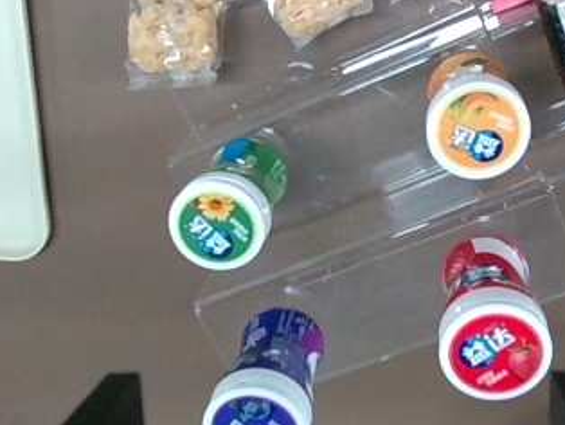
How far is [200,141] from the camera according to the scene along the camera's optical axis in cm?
56.5

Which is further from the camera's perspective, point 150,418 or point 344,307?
point 150,418

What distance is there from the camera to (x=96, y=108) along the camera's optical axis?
0.573 m

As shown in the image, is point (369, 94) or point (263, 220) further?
point (369, 94)

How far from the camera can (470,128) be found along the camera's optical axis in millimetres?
349

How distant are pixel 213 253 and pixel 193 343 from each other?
25.5 cm

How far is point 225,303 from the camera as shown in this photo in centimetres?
44.8

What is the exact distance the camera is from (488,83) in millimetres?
338

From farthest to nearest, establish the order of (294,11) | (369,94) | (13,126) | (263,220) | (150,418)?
(150,418) > (13,126) > (369,94) > (294,11) > (263,220)

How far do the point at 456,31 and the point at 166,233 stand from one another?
29.1 centimetres

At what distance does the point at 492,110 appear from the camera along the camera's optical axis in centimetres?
34.3

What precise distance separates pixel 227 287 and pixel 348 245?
83 millimetres

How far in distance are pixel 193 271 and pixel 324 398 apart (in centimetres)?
16.4

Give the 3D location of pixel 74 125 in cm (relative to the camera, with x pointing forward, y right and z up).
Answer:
(58.2, -16.3, 7.1)

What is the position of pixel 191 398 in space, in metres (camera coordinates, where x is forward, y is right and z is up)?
(0.666, -0.078, -0.166)

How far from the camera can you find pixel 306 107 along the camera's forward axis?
531 millimetres

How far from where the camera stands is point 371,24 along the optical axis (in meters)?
0.497

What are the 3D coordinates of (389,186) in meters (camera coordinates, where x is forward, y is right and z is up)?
(0.543, 0.085, 0.021)

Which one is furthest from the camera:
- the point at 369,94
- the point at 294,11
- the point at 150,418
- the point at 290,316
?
the point at 150,418

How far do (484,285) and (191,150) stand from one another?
30.1cm

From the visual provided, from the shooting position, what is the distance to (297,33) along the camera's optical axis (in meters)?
0.469

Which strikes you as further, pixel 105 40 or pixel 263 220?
pixel 105 40

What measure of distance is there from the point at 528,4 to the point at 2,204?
453 mm
